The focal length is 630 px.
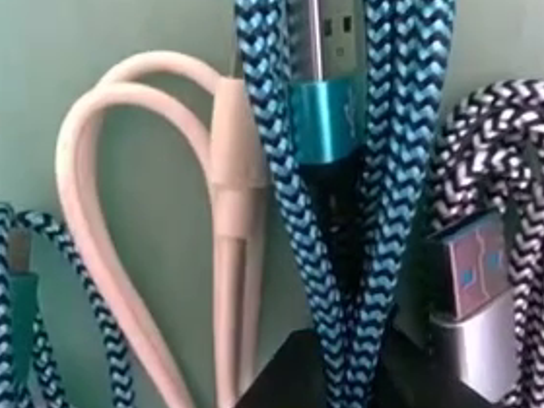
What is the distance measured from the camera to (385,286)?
0.288 feet

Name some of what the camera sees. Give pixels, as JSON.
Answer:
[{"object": "teal braided USB cable", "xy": [337, 88]}]

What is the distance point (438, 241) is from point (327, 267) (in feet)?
0.055

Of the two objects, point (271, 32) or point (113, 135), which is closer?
point (271, 32)

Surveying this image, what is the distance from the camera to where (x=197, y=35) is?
0.324 feet

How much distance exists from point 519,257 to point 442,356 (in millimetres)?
19

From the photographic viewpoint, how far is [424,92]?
0.082 meters

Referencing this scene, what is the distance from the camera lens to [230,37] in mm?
99

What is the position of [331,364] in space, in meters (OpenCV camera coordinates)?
(0.009, 0.024, 0.093)

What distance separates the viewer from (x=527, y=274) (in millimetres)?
95

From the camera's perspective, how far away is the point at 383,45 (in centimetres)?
8.4

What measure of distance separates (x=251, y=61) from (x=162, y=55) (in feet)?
0.068

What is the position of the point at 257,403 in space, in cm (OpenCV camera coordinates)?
(-0.2, 2.4, 7.5)

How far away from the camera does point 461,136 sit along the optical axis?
0.092m

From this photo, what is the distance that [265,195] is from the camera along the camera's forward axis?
0.335 feet

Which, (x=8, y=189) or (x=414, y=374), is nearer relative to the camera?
(x=414, y=374)

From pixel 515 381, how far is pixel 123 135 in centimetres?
7.6
